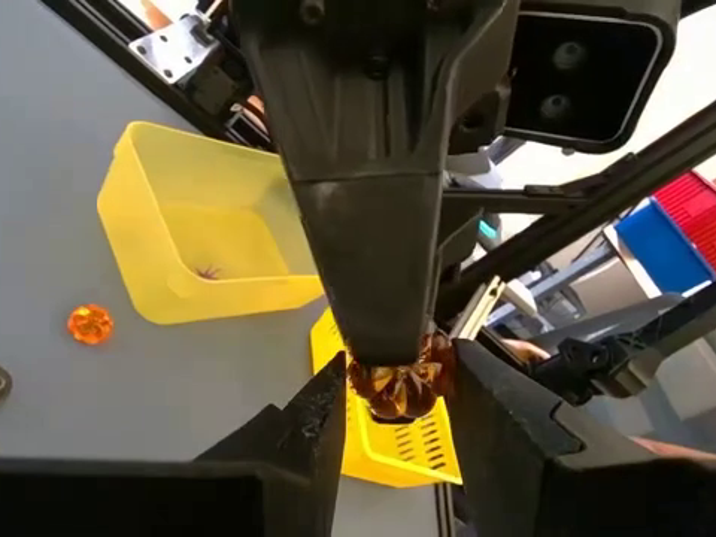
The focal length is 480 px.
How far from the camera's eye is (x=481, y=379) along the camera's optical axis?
82 mm

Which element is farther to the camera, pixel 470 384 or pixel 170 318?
pixel 170 318

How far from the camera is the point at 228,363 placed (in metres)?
0.341

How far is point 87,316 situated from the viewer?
0.897ft

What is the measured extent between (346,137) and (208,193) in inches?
13.51

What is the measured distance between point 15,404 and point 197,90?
0.339m

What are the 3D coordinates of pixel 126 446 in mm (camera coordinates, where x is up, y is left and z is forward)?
(-97, 126, 255)

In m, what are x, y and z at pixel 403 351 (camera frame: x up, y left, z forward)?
(-0.016, -0.009, 0.093)

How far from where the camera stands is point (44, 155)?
12.61 inches

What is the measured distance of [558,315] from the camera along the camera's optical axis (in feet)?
8.382

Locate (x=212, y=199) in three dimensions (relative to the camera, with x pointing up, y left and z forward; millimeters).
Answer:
(60, 126, 413)

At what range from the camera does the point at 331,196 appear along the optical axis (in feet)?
0.283

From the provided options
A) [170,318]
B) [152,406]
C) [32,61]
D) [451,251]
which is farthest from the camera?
[32,61]

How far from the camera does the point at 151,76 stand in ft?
1.465

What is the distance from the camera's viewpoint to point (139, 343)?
296mm

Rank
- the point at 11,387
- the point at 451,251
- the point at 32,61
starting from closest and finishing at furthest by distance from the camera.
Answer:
the point at 451,251 < the point at 11,387 < the point at 32,61

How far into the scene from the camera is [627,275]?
2490mm

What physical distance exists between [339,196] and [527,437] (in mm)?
49

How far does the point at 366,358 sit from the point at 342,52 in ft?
0.182

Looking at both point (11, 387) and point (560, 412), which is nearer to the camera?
point (560, 412)

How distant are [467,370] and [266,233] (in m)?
0.390

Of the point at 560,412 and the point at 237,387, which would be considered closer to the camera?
the point at 560,412

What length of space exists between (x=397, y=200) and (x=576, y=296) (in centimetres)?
279.8
